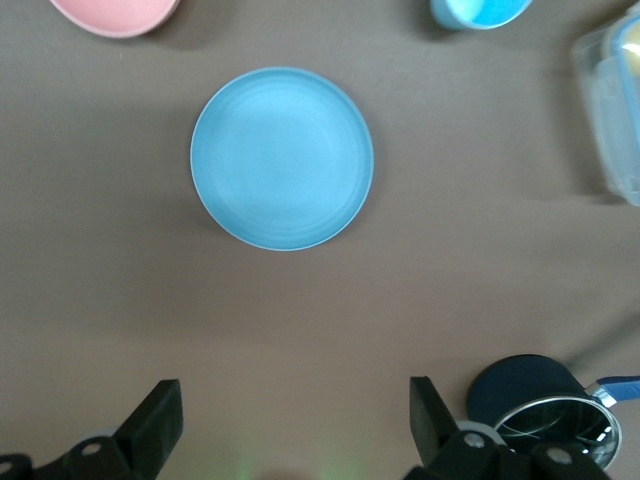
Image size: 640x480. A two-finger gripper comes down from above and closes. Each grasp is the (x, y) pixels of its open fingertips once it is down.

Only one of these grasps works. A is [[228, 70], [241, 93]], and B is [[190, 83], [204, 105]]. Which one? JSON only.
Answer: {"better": "A", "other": "finger_hits_object"}

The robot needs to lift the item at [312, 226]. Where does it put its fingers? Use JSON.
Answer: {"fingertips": [[353, 173], [376, 176]]}

